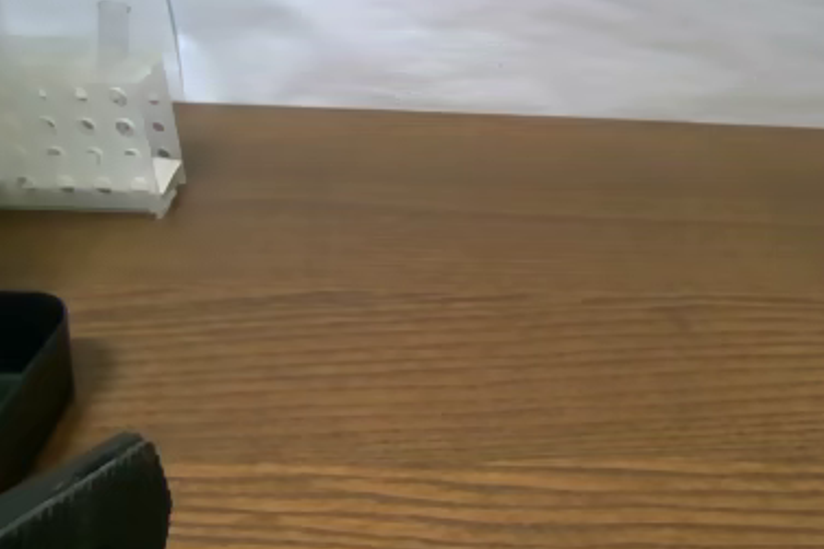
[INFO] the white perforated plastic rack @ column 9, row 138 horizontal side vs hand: left
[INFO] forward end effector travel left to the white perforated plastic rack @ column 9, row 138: 29.5 centimeters
